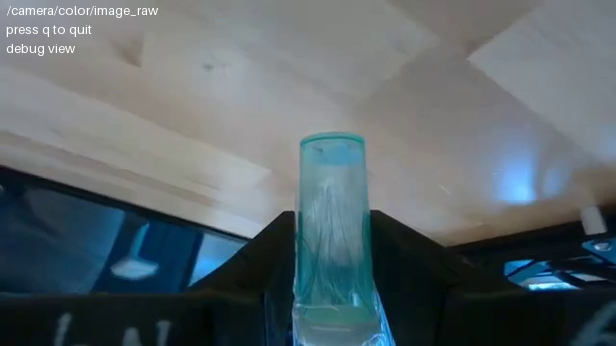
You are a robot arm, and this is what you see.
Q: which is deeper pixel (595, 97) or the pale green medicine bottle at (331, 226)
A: pixel (595, 97)
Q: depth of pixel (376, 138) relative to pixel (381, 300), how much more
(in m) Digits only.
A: 0.083
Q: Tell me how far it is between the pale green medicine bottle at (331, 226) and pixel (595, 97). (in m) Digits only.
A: 0.125
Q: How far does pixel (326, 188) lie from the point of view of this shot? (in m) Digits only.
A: 0.097
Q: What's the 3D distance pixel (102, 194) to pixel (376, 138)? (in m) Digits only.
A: 0.339
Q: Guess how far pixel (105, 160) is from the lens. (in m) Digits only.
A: 0.278
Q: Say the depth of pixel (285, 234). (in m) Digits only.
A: 0.084
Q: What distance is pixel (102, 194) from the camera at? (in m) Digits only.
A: 0.363
